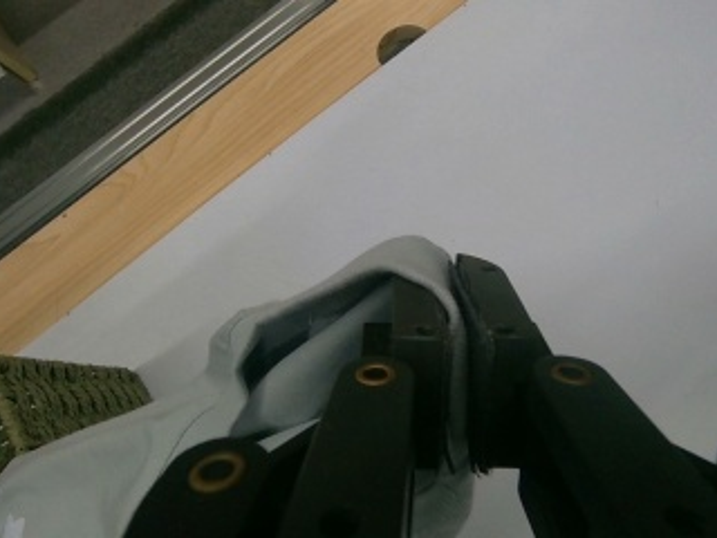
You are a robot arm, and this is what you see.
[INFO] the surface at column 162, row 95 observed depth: 1134 millimetres
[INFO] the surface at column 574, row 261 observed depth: 316 millimetres
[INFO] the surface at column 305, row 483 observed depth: 53 millimetres
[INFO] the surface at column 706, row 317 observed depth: 290 millimetres
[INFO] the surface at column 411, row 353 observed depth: 79 millimetres
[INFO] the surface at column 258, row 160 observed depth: 408 millimetres
